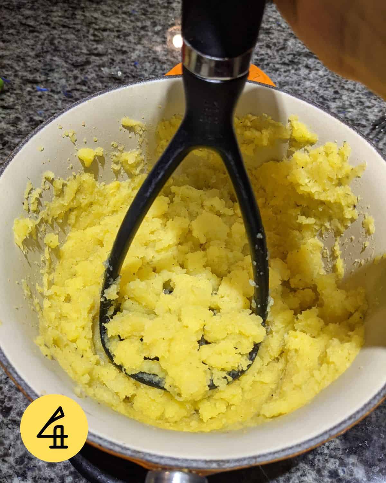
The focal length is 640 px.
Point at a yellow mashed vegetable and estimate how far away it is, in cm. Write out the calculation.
Location: (204, 284)
Endpoints: (40, 332), (356, 216)
Span in the image = sqrt((356 - 40)^2 + (332 - 216)^2) = 337 px
Actual span ≈ 16.5 cm
Depth = focal length * actual span / span in the image = 640 * 16.5 / 337 = 31.3 cm
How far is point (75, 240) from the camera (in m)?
0.326
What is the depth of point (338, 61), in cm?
25.9
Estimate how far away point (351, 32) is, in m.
0.245
